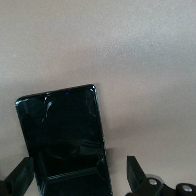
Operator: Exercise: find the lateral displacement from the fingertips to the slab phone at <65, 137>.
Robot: left: 1.2 centimeters
